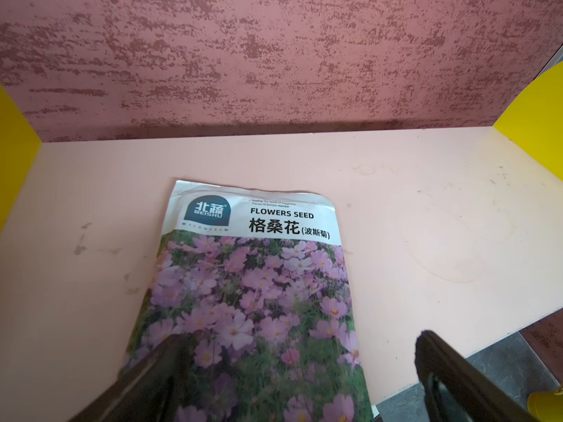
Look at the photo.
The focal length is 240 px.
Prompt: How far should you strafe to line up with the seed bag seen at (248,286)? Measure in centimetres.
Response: 3 cm to the left.

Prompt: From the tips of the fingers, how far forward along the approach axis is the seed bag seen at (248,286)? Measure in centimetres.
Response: 3 cm.

